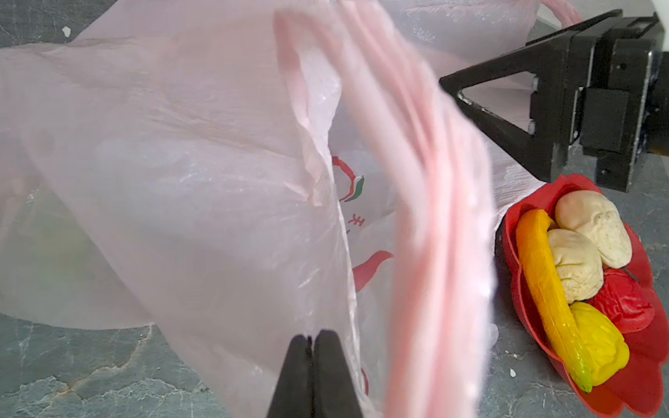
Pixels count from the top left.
What's the distance to the point at (117, 394) from the camera position?
Answer: 28.4cm
the point at (537, 390) or the point at (637, 132) nearer to camera
Answer: the point at (637, 132)
Need the closer of the point at (557, 322) and the point at (6, 341) to the camera.
Answer: the point at (6, 341)
Estimate depth: the point at (609, 73).
Answer: 17.4cm
camera to the point at (581, 313) distance pls
Answer: 44.5cm
